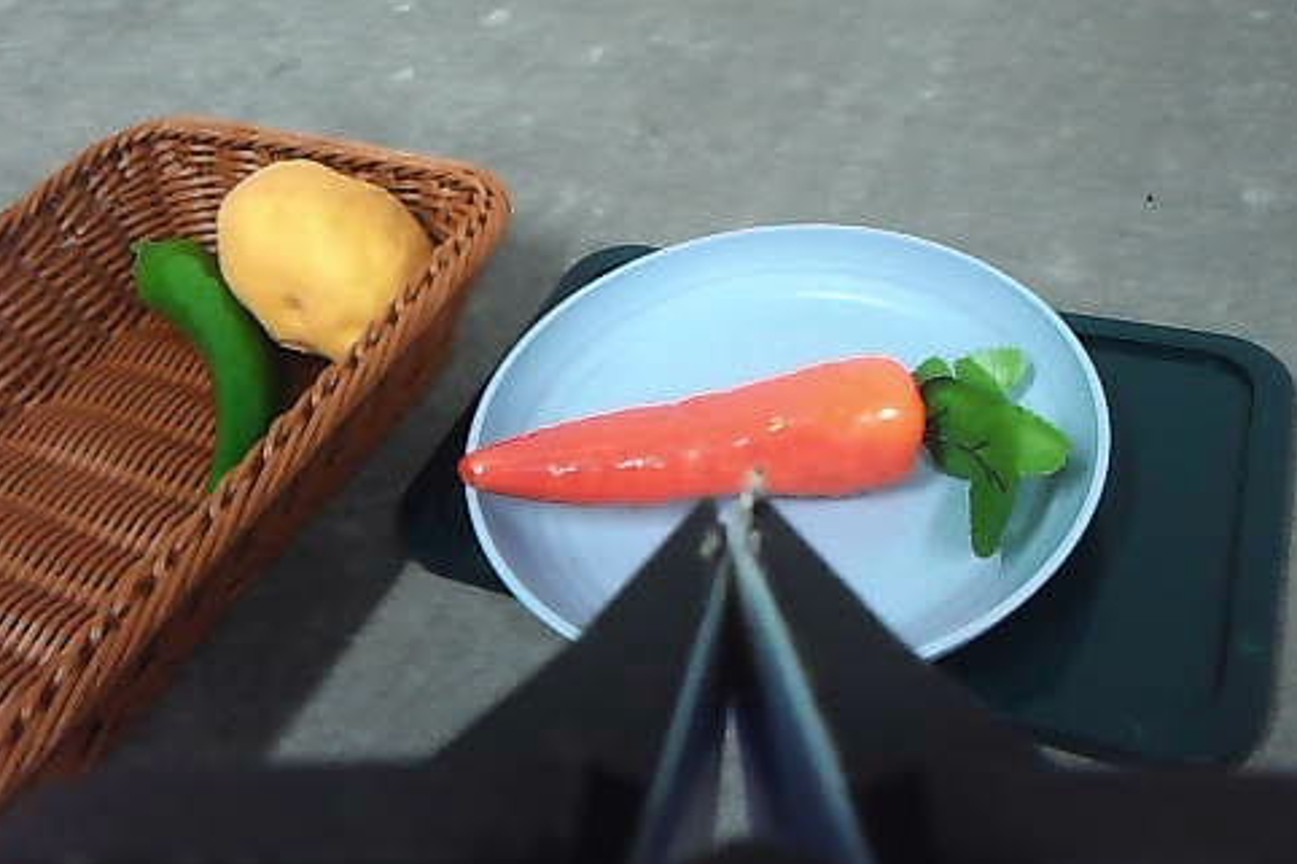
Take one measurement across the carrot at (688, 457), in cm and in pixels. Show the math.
Physical size: about 12.8 cm
Edge pixels: (501, 495), (923, 410)
Size in pixels = sqrt((923 - 501)^2 + (495 - 410)^2) = 430 px
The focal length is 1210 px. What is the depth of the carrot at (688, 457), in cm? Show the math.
Depth = focal length * physical size / size in pixels = 1210 * 12.8 / 430 = 36.0 cm
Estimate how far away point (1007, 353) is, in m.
0.390
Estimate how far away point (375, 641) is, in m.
0.369
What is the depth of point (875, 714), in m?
0.085
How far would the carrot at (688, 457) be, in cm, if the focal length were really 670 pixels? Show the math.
Depth = focal length * physical size / size in pixels = 670 * 12.8 / 430 = 19.9 cm
